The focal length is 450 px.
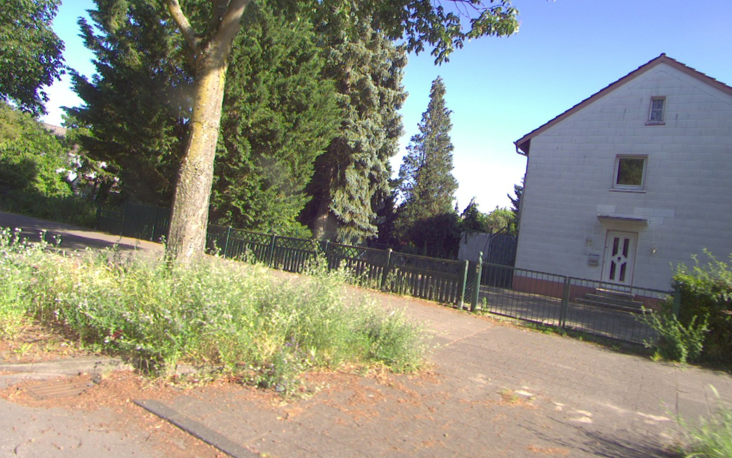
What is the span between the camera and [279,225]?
1724 cm

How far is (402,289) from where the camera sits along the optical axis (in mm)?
10149

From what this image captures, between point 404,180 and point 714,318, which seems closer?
point 714,318

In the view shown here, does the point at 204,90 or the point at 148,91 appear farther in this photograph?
the point at 148,91

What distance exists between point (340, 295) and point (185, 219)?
214 centimetres

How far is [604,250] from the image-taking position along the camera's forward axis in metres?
16.2

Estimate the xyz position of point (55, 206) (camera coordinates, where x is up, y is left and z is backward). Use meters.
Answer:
(1.04, 14.73, -21.96)

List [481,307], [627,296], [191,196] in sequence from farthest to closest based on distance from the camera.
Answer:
[627,296]
[481,307]
[191,196]

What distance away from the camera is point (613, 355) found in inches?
280

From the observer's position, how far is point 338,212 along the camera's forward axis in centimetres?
1989

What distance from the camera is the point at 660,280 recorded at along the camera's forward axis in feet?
49.8

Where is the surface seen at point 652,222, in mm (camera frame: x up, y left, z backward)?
(230, -9950, -15417)

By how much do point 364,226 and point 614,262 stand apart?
1021 cm

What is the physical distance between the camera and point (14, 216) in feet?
69.1

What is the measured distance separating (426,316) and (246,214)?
7.86m

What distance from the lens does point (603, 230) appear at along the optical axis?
53.3 ft

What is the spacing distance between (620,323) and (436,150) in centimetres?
1838

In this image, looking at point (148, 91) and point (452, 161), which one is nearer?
point (148, 91)

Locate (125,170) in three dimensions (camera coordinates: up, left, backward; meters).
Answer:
(2.06, 8.80, -16.88)

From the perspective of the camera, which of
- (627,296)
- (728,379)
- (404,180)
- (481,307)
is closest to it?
(728,379)

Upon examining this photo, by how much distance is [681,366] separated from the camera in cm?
679

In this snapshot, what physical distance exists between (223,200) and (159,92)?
343cm

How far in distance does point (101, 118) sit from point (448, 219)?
18.8m
